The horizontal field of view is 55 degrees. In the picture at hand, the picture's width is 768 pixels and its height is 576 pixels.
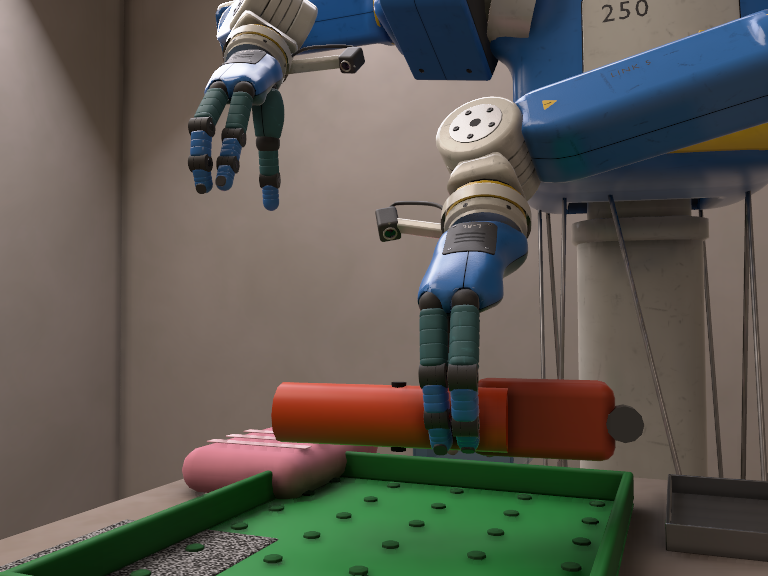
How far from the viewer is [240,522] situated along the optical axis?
1.700 feet

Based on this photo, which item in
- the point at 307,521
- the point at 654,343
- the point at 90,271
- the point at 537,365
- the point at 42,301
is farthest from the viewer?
the point at 90,271

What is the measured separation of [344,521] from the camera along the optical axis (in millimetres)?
533

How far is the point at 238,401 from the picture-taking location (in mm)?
2031

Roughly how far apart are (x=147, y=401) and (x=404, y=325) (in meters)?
0.83

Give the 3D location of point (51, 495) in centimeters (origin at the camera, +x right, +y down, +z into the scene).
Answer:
(-88.0, 54.9, 193.9)

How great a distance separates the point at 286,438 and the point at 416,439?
87 mm

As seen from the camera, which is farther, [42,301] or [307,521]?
[42,301]

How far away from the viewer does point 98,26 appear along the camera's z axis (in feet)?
6.97

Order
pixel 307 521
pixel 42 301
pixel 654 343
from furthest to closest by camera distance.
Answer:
pixel 42 301 > pixel 654 343 > pixel 307 521

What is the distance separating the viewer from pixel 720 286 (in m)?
1.59

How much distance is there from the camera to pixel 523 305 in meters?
1.75

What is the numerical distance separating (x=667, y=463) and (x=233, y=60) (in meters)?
0.70

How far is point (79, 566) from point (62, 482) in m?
1.76

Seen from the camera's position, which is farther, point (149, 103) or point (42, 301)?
point (149, 103)

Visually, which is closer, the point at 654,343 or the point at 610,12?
the point at 610,12

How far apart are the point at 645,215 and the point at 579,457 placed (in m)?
0.57

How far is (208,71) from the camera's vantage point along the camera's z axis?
2.10m

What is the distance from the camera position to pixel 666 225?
92.8 centimetres

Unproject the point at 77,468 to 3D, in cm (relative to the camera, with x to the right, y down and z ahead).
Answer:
(-84.7, 49.9, 202.5)

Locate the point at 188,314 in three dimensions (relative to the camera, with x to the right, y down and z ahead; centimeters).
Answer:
(-56.1, 7.6, 210.2)

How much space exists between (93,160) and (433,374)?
6.305 ft

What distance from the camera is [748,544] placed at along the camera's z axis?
0.46 m
